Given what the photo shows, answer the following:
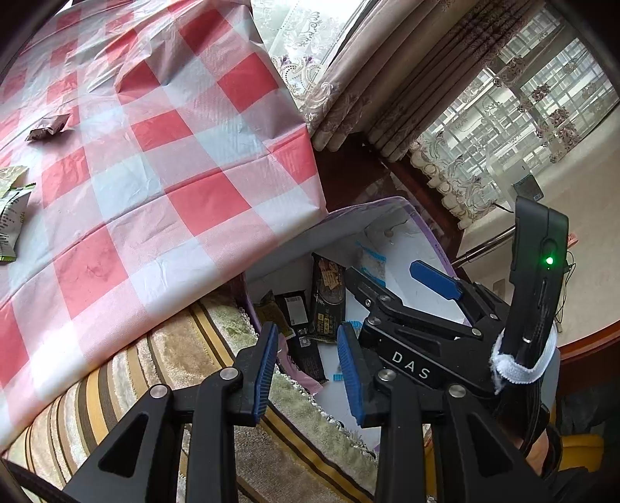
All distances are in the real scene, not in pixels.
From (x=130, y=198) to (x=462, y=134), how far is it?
1750 millimetres

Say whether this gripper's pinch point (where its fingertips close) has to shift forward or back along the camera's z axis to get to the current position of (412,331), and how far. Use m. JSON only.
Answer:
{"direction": "back", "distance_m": 0.021}

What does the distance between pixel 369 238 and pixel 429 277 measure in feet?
0.837

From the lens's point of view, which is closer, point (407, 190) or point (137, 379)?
point (137, 379)

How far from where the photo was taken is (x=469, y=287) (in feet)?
0.532

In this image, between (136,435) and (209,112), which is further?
(209,112)

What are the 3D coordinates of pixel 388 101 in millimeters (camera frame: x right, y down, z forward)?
(516, -1042, 1172)

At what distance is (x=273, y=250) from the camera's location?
192 mm

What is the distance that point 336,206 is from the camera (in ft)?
4.046

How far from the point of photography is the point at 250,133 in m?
0.219

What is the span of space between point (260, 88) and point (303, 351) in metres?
0.316

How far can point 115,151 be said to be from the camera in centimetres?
15.1

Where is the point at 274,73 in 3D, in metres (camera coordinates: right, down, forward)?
(-0.034, -0.211, 0.195)

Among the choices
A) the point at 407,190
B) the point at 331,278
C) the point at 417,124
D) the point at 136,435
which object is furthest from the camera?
the point at 407,190

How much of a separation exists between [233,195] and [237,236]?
0.136ft

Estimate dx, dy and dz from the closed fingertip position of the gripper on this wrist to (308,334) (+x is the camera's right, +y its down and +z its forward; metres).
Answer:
(0.004, 0.053, 0.174)

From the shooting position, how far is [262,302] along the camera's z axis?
29.0cm

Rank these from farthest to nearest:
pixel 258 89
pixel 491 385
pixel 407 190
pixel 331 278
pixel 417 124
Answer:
pixel 407 190
pixel 417 124
pixel 331 278
pixel 258 89
pixel 491 385

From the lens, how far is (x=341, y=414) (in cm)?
29.4

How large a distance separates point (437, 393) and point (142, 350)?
14.8cm

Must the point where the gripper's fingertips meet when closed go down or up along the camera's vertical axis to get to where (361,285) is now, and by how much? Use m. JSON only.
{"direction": "up", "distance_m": 0.022}

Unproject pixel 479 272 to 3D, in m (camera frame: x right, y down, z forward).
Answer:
(1.173, 0.037, 1.309)

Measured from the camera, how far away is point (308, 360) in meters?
0.293

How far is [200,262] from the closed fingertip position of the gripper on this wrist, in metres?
0.085

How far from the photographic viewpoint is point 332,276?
357 mm
